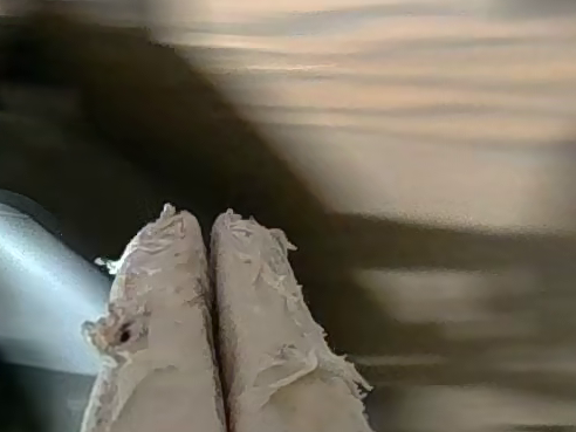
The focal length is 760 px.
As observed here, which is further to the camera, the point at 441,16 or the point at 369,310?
the point at 369,310

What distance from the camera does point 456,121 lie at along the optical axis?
532 millimetres

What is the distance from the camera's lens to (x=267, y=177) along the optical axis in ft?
1.917

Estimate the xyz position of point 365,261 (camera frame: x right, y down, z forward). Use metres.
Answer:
(0.057, 0.036, 0.608)

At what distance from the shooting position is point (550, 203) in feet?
1.803

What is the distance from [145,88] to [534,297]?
324 millimetres

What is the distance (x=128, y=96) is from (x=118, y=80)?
0.014 m

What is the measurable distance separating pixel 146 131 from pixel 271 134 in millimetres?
97

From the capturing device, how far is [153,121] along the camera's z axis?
1.889 feet

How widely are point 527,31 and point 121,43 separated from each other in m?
0.265

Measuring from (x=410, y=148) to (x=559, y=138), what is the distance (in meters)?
0.090

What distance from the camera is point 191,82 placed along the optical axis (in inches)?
21.78

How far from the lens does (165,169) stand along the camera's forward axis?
0.597 metres

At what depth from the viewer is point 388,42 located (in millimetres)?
514

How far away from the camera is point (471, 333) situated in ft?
2.049

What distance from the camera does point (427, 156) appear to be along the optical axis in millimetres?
549

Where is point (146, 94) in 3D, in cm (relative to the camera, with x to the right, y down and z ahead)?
(-10.7, -9.1, 56.5)

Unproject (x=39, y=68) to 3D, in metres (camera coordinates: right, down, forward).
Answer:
(-0.192, -0.115, 0.571)

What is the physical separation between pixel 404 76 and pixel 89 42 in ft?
0.733
